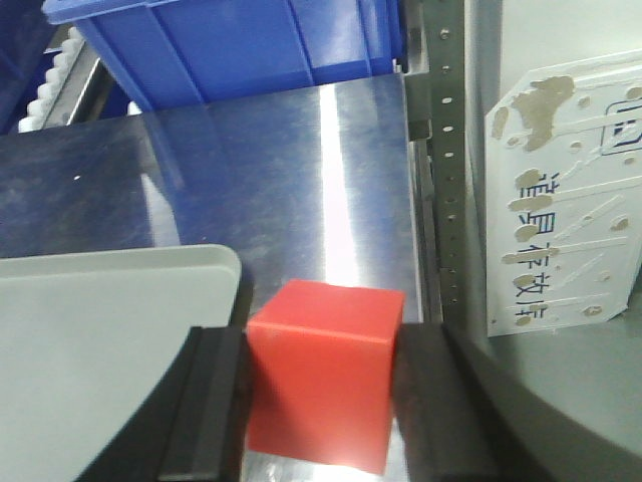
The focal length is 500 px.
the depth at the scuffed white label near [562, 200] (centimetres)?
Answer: I'd estimate 82.5 cm.
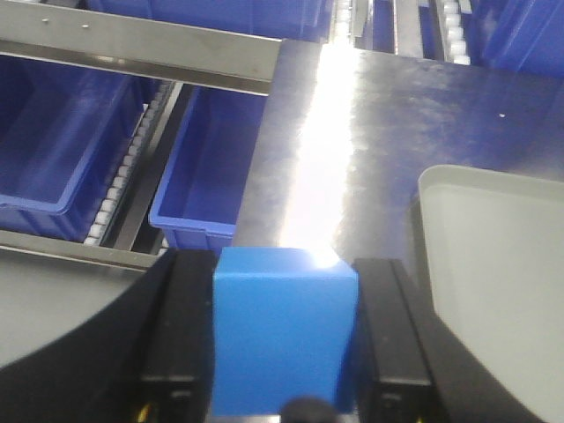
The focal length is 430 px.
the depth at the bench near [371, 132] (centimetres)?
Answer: I'd estimate 41.7 cm.
